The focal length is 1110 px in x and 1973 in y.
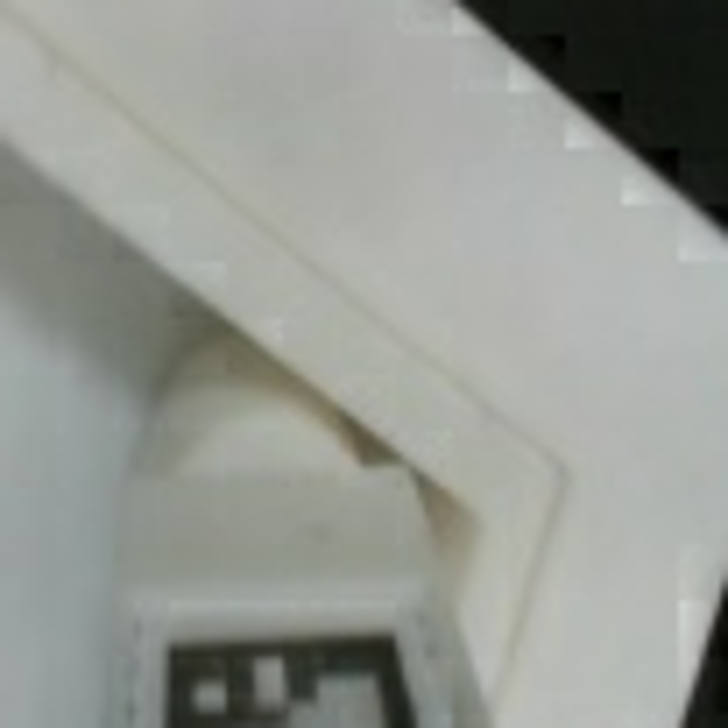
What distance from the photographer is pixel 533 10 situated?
0.489 ft

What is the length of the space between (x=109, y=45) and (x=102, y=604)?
51mm

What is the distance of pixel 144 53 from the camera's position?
0.114 meters

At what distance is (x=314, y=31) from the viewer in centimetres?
11.6

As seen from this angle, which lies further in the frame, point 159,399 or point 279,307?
point 159,399

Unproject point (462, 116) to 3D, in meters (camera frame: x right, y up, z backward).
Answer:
(0.010, 0.015, -0.120)

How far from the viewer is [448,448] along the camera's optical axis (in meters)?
0.124

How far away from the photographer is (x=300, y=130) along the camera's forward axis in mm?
117

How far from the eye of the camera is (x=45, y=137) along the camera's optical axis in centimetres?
11.3

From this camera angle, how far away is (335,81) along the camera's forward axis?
117 mm

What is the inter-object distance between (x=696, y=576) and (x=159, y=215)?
65mm

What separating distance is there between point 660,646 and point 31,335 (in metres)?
0.080

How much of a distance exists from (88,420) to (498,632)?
0.055 metres

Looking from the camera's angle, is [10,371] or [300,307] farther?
[10,371]

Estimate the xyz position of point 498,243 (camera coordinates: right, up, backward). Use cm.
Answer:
(1.4, 0.7, -12.3)

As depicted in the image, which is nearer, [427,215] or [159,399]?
[427,215]

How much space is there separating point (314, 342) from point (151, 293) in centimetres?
3.2

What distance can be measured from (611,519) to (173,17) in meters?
0.057

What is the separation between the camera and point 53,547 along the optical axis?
0.145 metres

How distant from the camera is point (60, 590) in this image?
146 millimetres

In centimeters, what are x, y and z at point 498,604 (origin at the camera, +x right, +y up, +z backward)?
(1.5, -1.5, -12.8)
